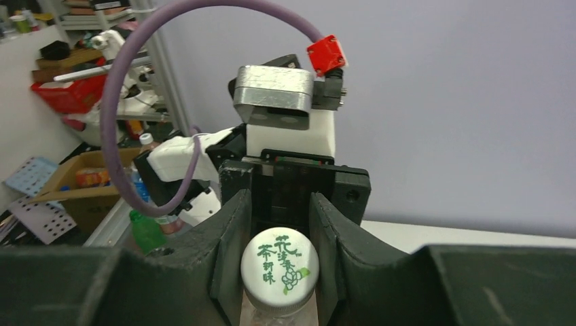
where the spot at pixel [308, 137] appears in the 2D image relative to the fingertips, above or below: Above.
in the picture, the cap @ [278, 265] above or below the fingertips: Below.
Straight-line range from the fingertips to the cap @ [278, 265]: 1.8 inches.
